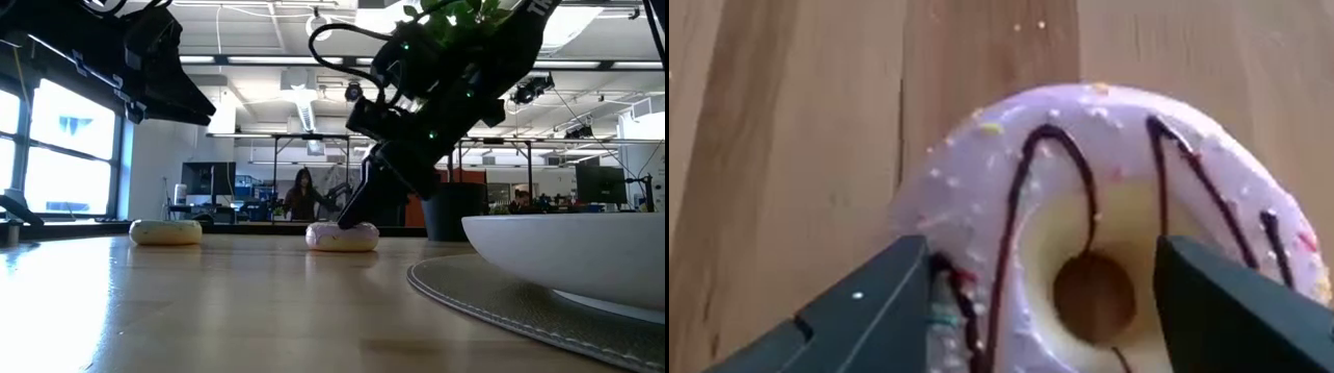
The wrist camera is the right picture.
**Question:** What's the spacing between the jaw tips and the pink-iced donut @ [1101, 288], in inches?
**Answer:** 0.4 inches

